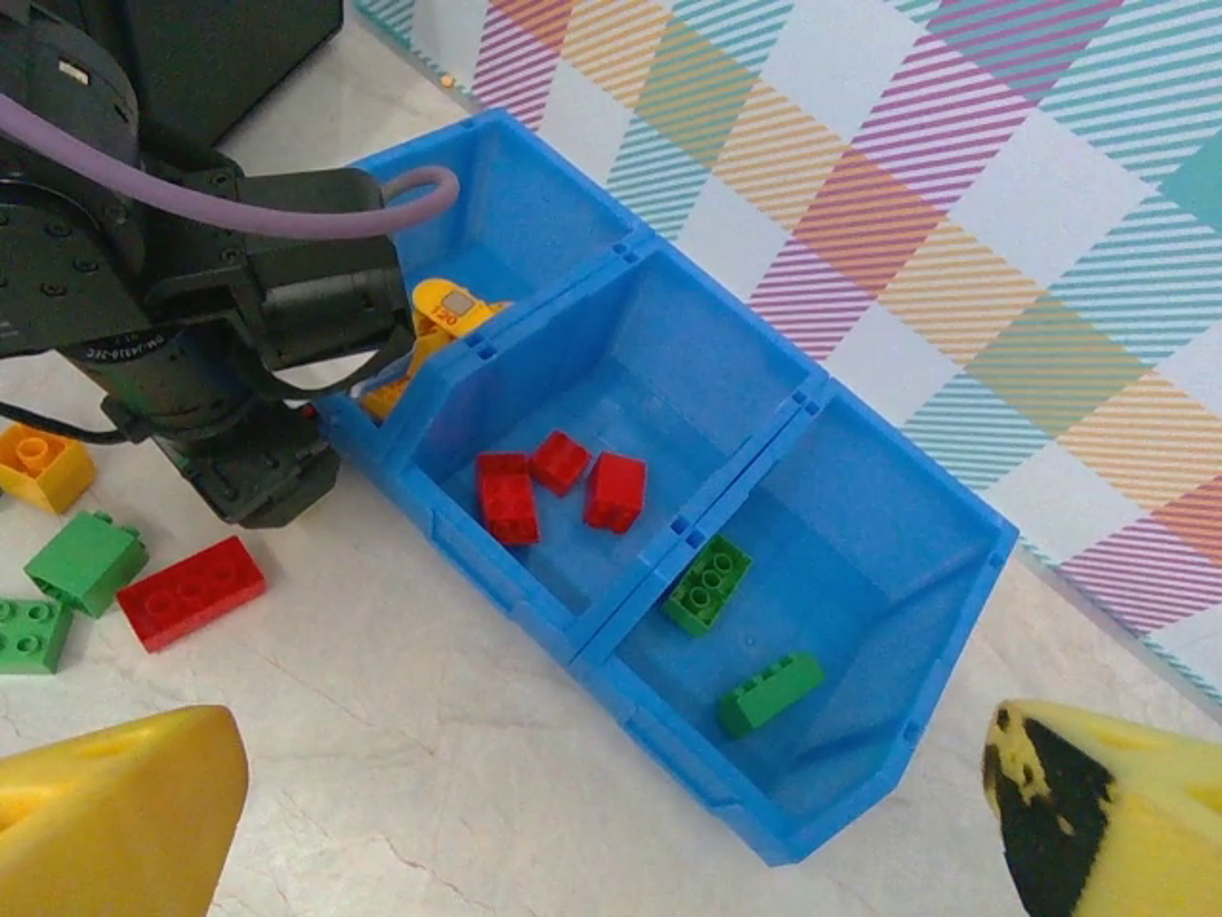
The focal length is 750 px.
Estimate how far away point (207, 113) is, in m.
0.539
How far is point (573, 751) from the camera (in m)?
0.426
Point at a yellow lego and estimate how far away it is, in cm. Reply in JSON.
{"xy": [48, 472], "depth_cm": 38.4}
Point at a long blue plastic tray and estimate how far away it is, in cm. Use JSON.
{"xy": [621, 348], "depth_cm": 57.6}
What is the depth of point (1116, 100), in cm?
44.4
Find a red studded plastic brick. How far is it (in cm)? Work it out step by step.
Position in the image: (167, 606)
Edges: (178, 564), (208, 622)
Apparent span = sqrt((208 - 178)^2 + (622 - 564)^2) = 65 px
Actual span ≈ 3.5 cm
Distance = focal length * actual span / apparent span = 750 * 3.5 / 65 = 40.4 cm
